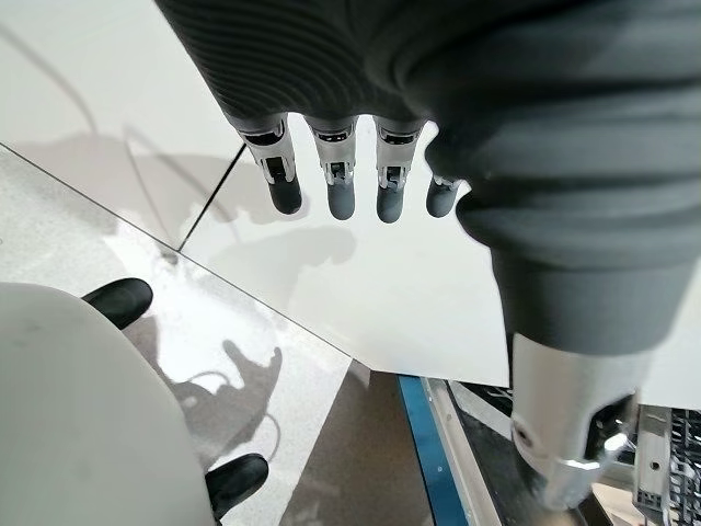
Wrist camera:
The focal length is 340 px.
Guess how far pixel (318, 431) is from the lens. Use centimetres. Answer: Maybe 72.6 cm.
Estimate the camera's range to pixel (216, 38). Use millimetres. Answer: Looks like 74 mm.
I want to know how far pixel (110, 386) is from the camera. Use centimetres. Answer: About 13.3 cm.
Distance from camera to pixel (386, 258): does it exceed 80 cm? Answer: Nope.
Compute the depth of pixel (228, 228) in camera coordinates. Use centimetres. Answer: It's 46.9 cm away.
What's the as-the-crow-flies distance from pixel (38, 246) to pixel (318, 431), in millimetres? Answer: Straight line: 579 mm.
